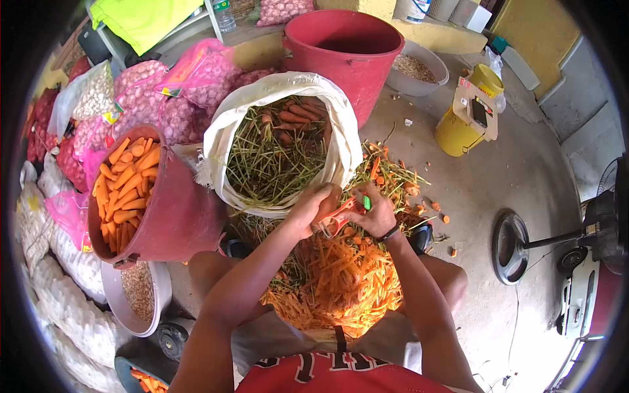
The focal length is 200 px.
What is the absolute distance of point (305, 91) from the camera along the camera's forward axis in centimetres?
43.6

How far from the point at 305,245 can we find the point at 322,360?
0.401 m

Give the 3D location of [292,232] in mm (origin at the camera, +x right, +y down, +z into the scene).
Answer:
(-57, 58, 381)

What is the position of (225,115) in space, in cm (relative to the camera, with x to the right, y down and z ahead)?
(-28.0, -24.9, 49.5)

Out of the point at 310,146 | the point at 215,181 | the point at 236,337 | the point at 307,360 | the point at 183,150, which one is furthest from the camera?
the point at 183,150

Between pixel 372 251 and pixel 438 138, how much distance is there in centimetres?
87.5

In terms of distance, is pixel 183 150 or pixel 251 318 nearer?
pixel 251 318

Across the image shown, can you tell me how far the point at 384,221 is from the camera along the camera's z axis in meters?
0.397

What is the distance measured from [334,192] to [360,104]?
0.547m

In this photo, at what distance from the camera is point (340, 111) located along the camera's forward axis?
1.480ft

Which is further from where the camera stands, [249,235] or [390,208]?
[249,235]

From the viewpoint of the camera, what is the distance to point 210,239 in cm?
74.7

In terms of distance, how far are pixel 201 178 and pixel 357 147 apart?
52.7 centimetres

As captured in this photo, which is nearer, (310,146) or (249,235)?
(310,146)

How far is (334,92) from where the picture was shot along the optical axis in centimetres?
46.9

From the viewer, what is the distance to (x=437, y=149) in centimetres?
107.7

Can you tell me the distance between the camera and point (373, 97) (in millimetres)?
779

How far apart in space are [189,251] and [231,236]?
0.254m

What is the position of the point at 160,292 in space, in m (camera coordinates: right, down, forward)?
(-0.707, 0.394, 0.596)

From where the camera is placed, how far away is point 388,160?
3.296ft

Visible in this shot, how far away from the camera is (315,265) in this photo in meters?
0.608

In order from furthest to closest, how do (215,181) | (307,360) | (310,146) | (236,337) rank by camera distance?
(310,146) → (215,181) → (236,337) → (307,360)

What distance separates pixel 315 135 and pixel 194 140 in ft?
2.045
